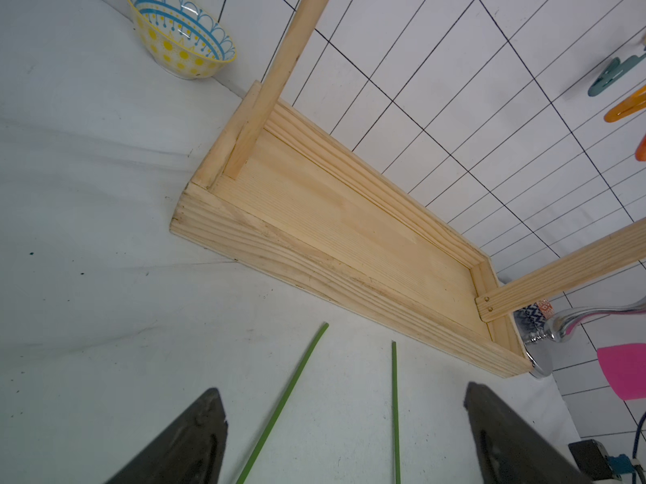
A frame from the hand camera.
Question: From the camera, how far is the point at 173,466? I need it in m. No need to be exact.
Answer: 0.07 m

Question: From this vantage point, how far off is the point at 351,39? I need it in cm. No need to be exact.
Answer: 37 cm

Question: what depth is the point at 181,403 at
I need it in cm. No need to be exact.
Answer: 20 cm

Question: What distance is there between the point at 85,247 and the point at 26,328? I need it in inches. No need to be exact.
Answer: 2 in

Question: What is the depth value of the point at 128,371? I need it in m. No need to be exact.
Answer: 0.19 m

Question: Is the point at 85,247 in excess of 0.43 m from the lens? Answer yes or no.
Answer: No

